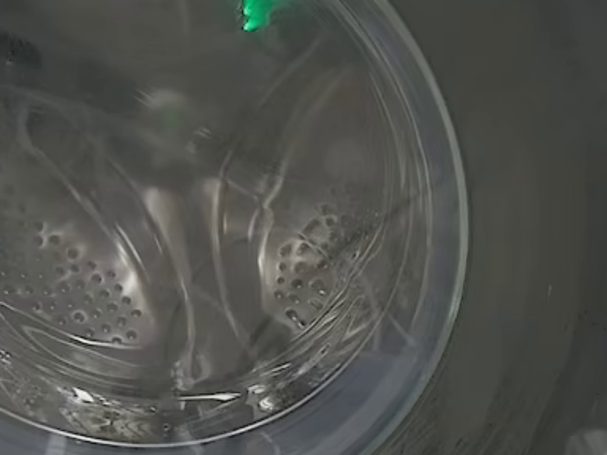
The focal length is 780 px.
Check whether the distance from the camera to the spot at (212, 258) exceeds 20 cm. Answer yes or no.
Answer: yes
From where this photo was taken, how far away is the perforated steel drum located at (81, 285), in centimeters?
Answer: 41 cm
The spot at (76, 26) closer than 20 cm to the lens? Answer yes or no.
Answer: no
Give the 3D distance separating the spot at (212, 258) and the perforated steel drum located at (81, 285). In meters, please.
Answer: 0.07 m
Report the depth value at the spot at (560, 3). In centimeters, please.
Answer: 31 cm
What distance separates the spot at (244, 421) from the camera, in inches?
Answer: 16 in
